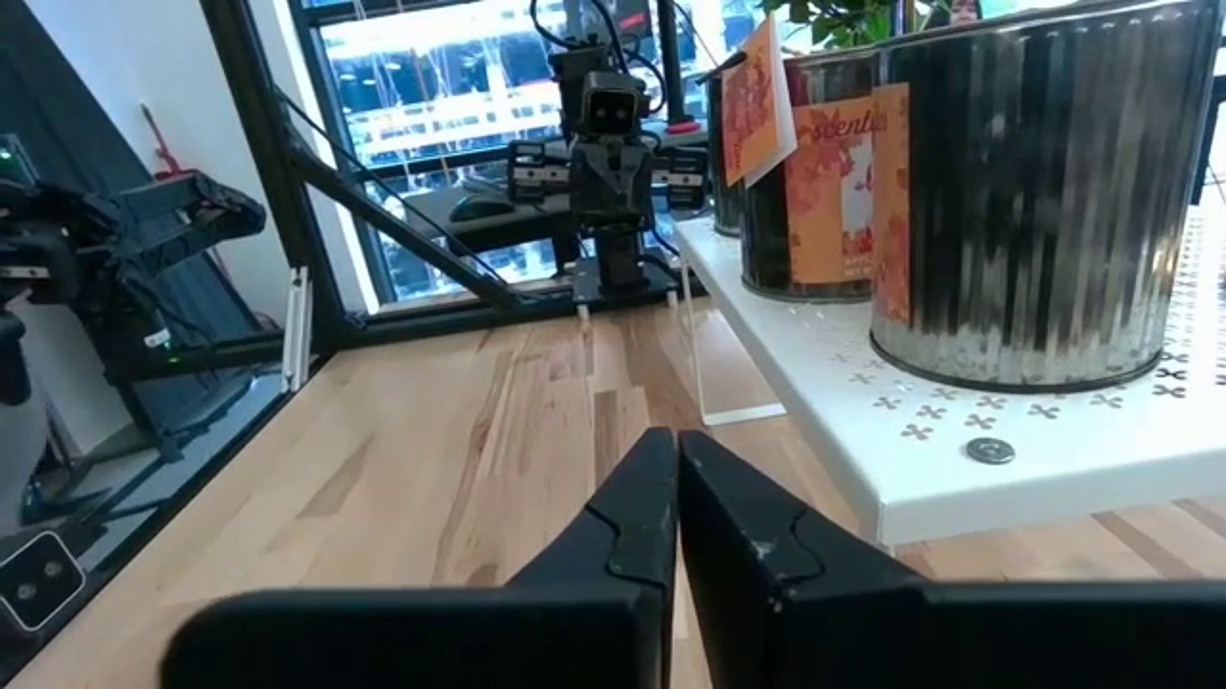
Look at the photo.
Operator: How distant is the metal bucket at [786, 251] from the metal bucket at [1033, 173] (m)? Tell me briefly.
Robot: Around 0.108 metres, point to point.
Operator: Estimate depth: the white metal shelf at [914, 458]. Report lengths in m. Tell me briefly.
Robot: Its depth is about 0.147 metres.
